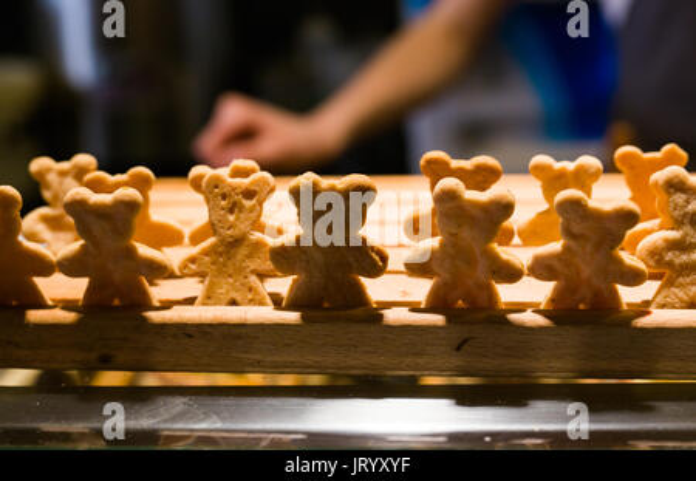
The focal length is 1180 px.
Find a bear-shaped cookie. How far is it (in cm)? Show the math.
Pixel: (330, 243)
Opposite edges: (325, 307), (334, 181)
Size in the image = sqrt((334 - 325)^2 + (307 - 181)^2) = 126 px
Real size ≈ 6.5 cm
Distance = focal length * real size / size in the image = 1180 * 6.5 / 126 = 60.9 cm
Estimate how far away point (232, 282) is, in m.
0.637
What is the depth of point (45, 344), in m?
0.618
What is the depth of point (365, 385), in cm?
59.6
